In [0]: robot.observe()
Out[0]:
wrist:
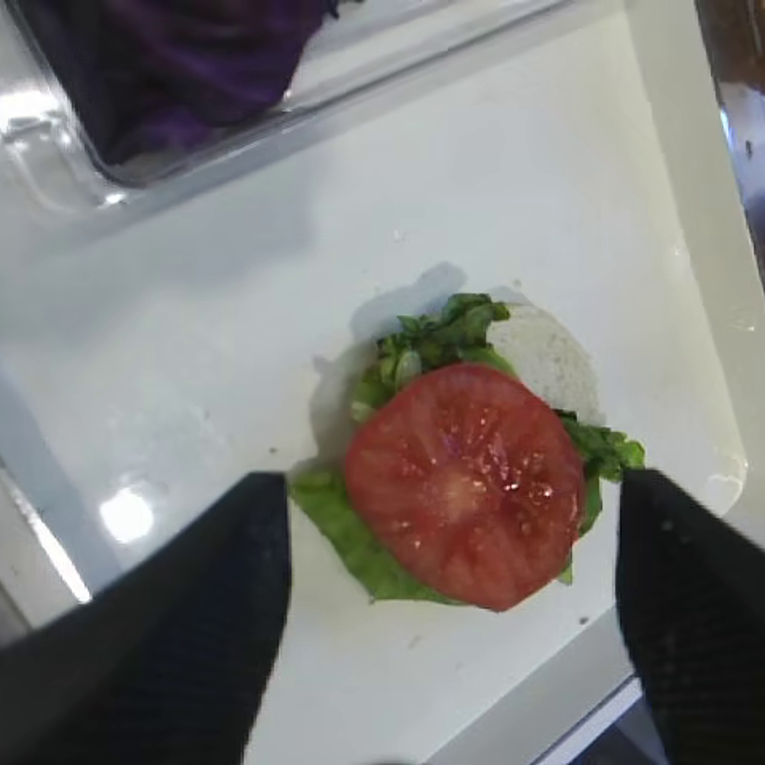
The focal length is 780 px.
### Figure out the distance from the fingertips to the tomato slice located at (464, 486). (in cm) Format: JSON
{"result_cm": 11.0}

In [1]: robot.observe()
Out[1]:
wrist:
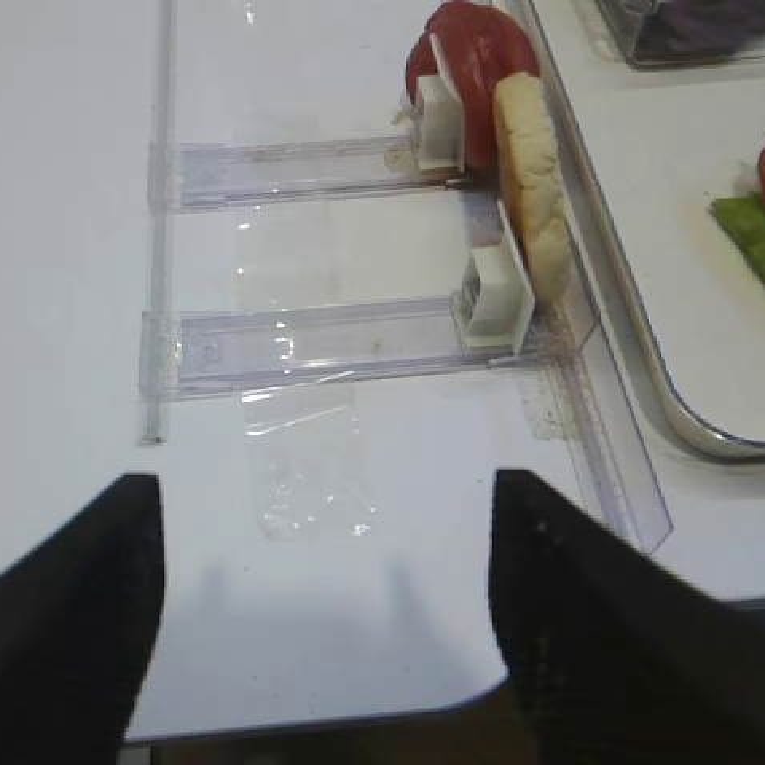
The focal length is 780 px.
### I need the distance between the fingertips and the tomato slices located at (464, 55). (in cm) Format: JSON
{"result_cm": 26.7}

